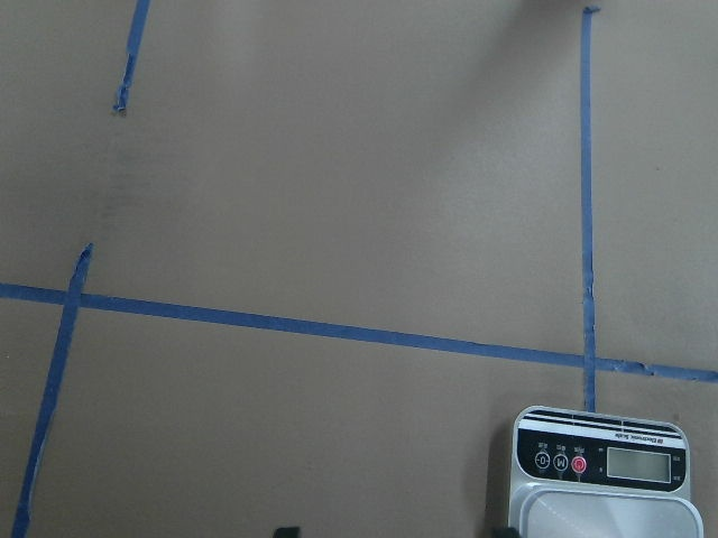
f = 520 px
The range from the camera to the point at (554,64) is 48.7 cm.
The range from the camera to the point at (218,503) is 35.7 cm.
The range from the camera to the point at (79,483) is 34.5 cm.
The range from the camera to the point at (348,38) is 45.4 cm.
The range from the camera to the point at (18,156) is 38.3 cm.
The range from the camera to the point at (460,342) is 41.4 cm.
